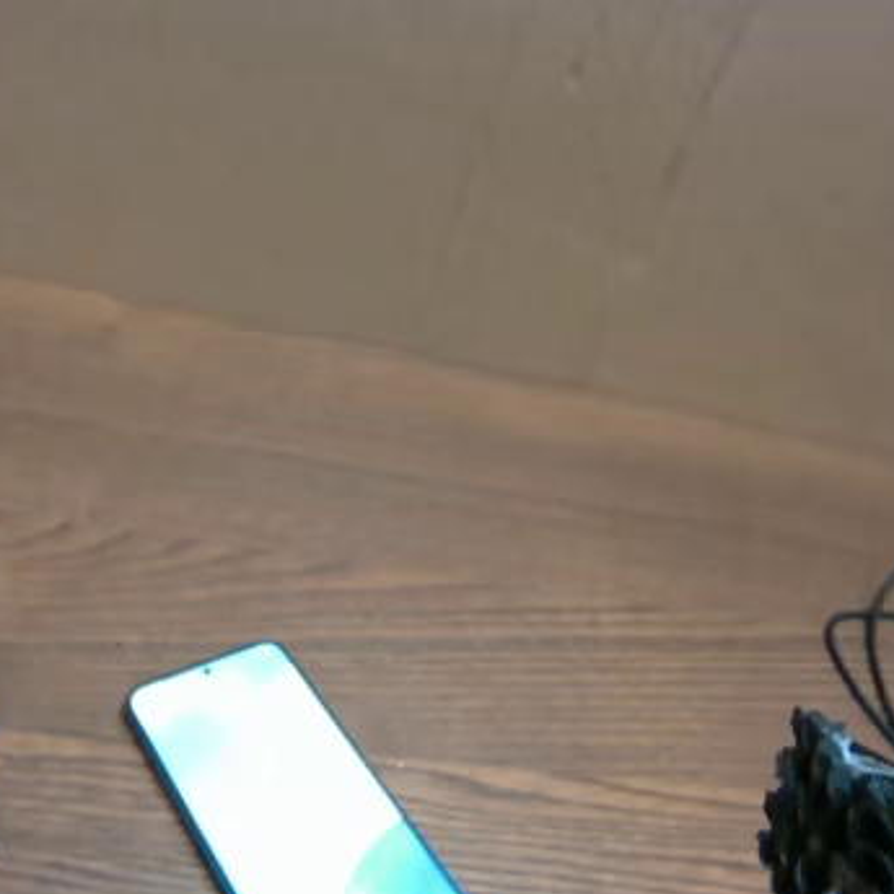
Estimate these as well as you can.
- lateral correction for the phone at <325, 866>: left
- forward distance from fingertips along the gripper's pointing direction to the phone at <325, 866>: 0.14 meters
